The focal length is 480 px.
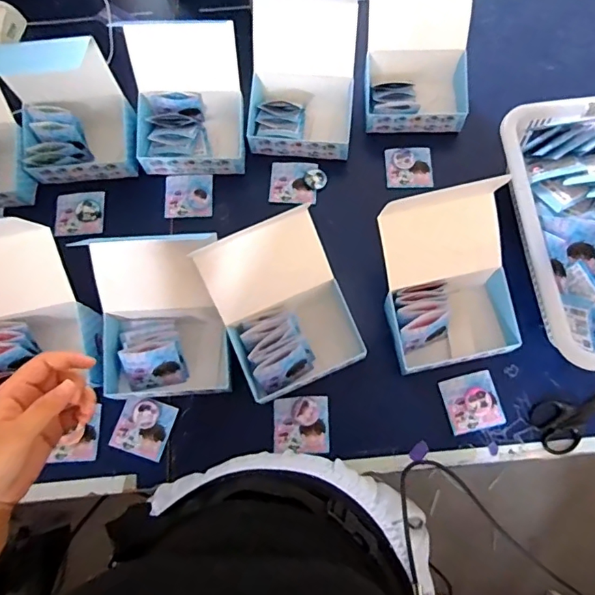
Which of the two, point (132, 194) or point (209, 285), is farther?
point (132, 194)

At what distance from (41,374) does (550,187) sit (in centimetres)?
59.0

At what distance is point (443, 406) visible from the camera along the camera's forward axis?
619 mm

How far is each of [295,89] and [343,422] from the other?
1.623ft

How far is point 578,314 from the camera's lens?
0.565m

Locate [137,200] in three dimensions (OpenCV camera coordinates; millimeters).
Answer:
(-236, -145, 725)

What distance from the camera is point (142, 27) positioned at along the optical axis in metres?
0.619

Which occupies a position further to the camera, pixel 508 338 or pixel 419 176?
pixel 419 176

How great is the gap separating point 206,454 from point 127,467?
3.92 inches

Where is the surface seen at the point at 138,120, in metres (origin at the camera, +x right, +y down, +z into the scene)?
(-0.230, -0.257, 0.699)

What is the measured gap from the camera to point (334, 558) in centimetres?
40.1

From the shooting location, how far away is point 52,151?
2.259 ft

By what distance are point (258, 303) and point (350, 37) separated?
0.390 metres

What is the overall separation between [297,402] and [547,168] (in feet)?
1.449

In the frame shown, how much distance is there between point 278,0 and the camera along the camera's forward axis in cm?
62.7

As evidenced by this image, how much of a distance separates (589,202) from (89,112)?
2.334 feet

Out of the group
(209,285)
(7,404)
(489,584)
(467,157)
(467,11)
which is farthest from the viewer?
(489,584)

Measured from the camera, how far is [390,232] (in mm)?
565

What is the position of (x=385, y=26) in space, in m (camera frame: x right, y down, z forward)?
(0.127, -0.391, 0.668)

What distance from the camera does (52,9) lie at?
917 millimetres

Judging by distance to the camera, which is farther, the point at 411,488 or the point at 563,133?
the point at 411,488

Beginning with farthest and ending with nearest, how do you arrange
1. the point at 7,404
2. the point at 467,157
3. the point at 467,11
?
1. the point at 467,157
2. the point at 467,11
3. the point at 7,404

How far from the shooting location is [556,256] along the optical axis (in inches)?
21.65
